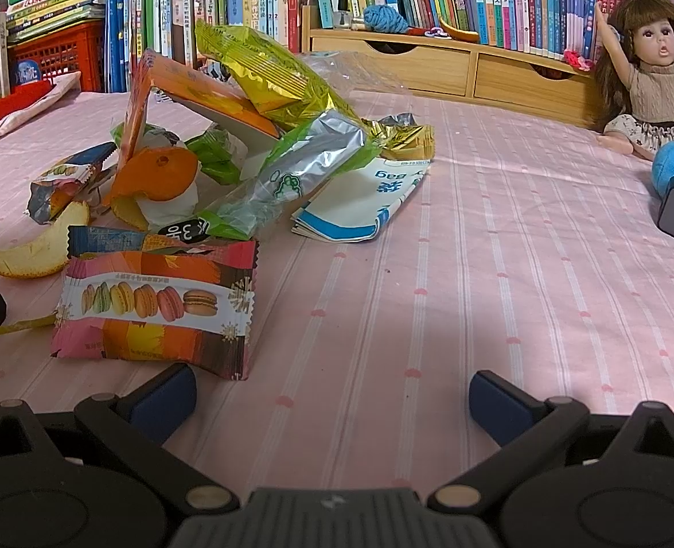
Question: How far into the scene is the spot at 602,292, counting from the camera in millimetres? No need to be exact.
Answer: 201

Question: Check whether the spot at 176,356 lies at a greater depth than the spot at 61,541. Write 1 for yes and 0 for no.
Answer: 1

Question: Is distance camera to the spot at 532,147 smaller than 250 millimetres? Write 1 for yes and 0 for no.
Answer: 0

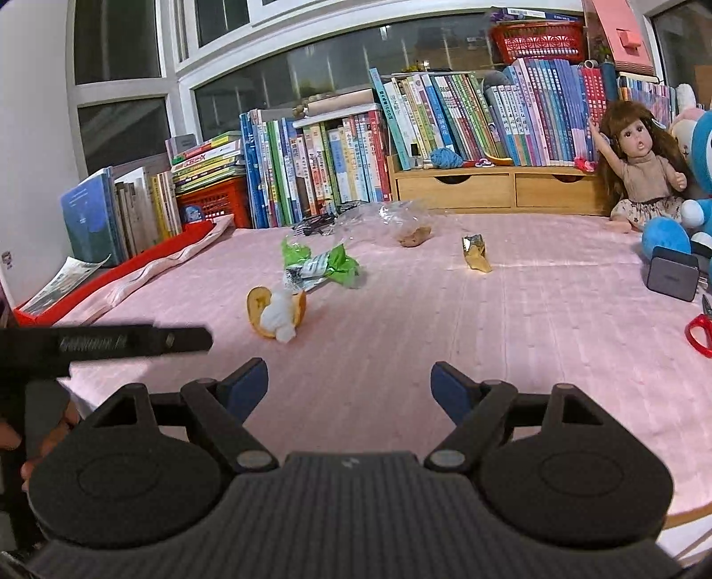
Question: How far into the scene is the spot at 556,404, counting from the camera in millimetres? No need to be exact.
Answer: 71

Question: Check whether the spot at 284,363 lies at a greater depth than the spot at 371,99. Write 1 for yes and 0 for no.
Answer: 0

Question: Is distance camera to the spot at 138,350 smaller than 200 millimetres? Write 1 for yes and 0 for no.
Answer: 1

